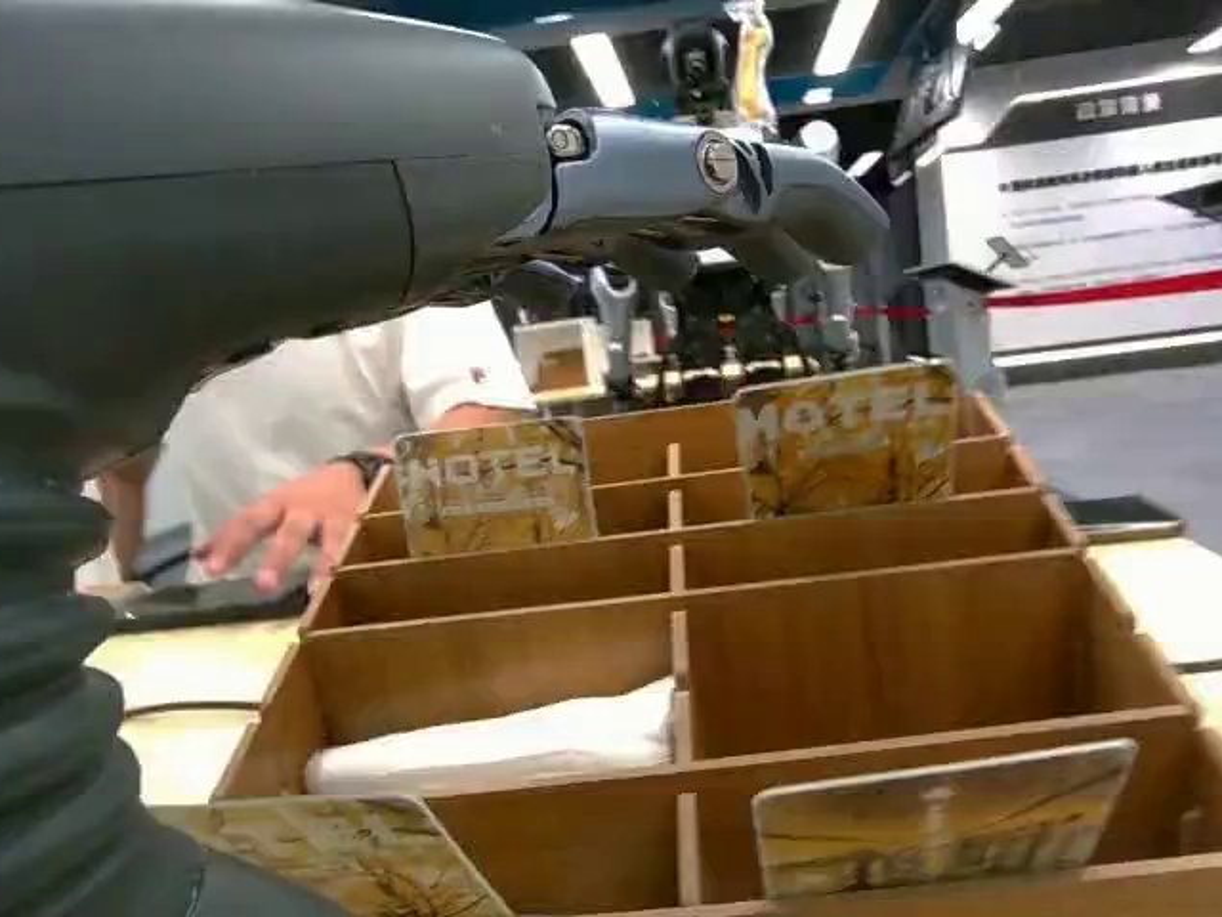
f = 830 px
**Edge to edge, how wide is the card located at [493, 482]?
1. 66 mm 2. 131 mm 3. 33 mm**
3

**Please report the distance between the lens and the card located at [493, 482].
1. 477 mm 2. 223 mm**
2

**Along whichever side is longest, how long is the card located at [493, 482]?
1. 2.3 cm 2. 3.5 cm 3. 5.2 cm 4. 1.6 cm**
3

